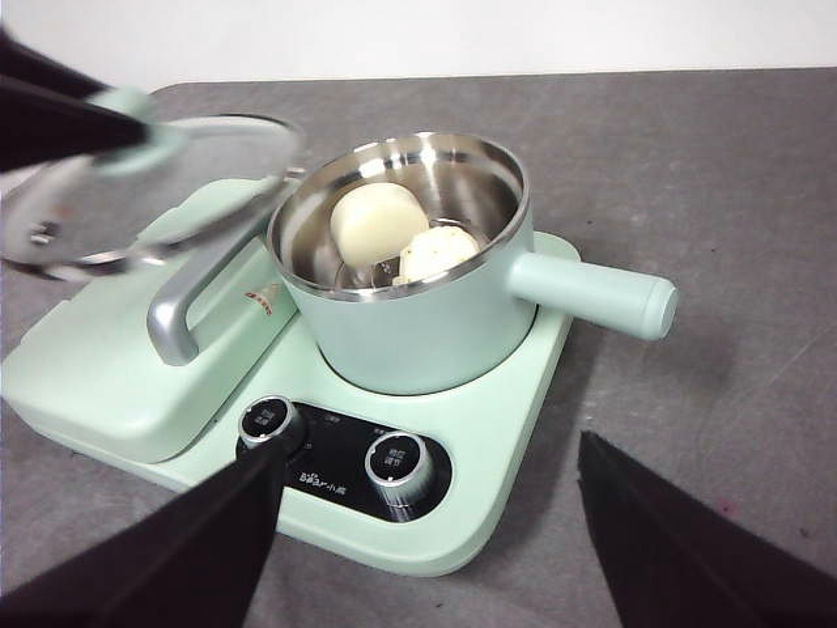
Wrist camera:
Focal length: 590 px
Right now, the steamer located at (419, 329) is 18.8 centimeters from the gripper tips.
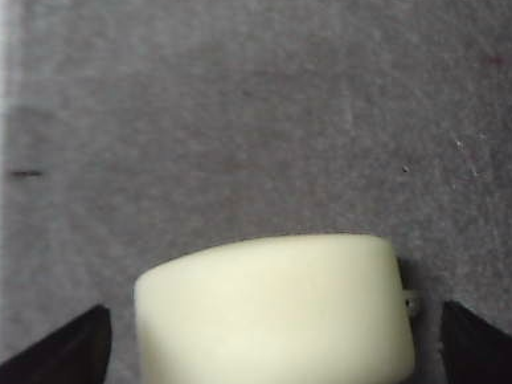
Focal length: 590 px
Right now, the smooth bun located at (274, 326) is 0.3 centimeters from the gripper tips.
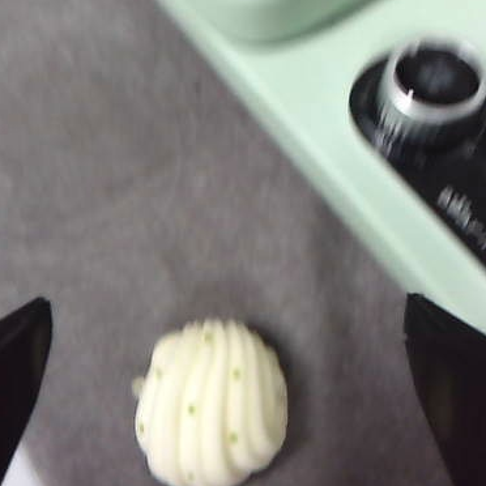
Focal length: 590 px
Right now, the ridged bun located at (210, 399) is 8.7 centimeters from the gripper tips.
